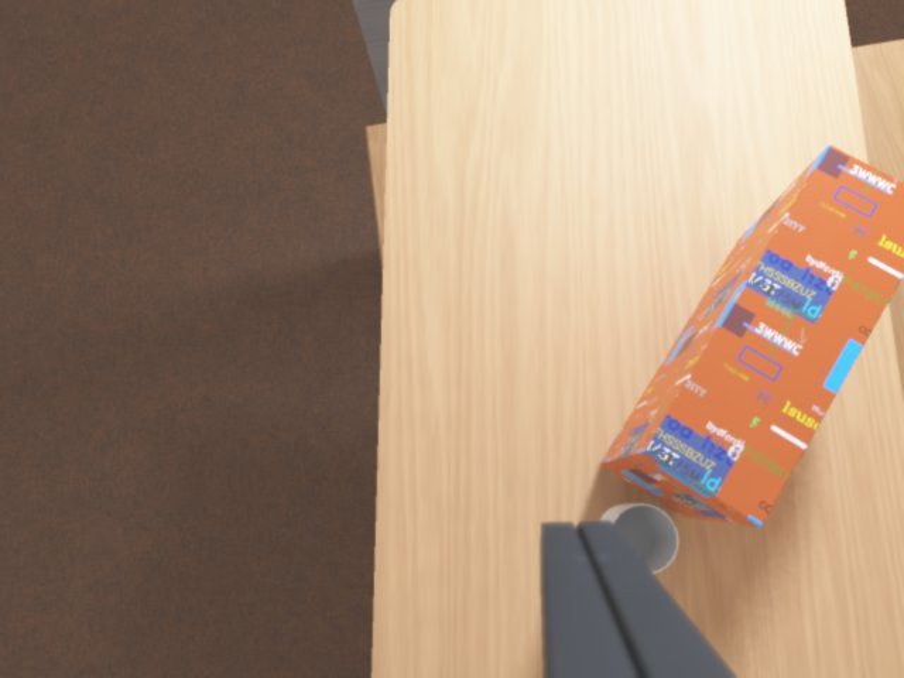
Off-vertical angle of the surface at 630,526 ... 90°
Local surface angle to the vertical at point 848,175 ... 90°
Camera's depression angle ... 77°
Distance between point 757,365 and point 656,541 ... 18.9 cm
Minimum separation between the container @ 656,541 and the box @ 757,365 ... 1.2 cm
